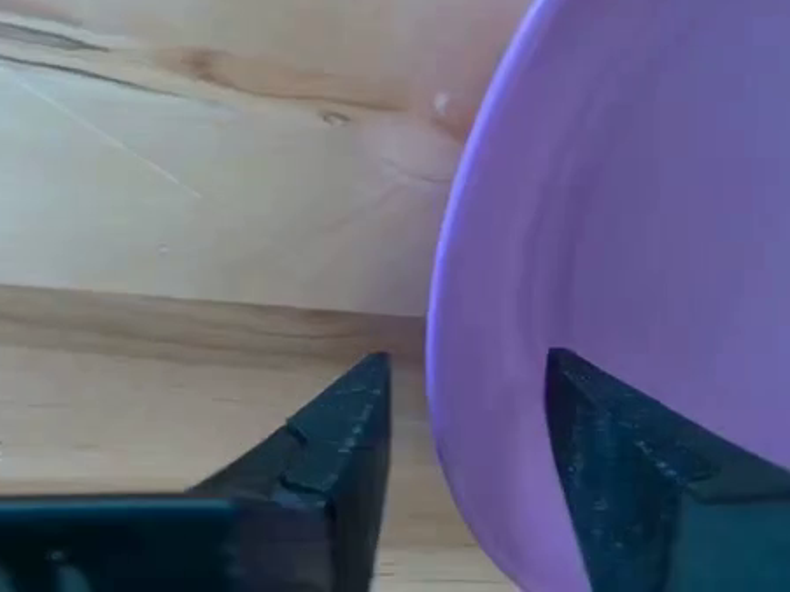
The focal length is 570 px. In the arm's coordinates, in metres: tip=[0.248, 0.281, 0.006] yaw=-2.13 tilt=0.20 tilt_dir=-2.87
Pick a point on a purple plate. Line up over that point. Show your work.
Purple plate: pixel (706, 226)
Spot straight below the gripper: (473, 374)
Gap right in the image ≈ 0.053 m
Gap up in the image ≈ 0.021 m
Image right, in the arm's axes = (cos(yaw), sin(yaw)) = (cos(-2.13), sin(-2.13)) = (-0.531, -0.848)
Image up, in the arm's axes = (-sin(yaw), cos(yaw)) = (0.848, -0.531)
Move = gap right × image right + gap up × image up = 0.053 × (-0.531, -0.848) + 0.021 × (0.848, -0.531) = (-0.010, -0.056) m
Goal = tip + move = (0.248, 0.281) + (-0.010, -0.056) = (0.238, 0.225) m
Distance to move = √((-0.010)² + (-0.056)²) = 0.057 m
Lined up before the move (within 0.02 m)? 0.057 ≥ 0.02, so no
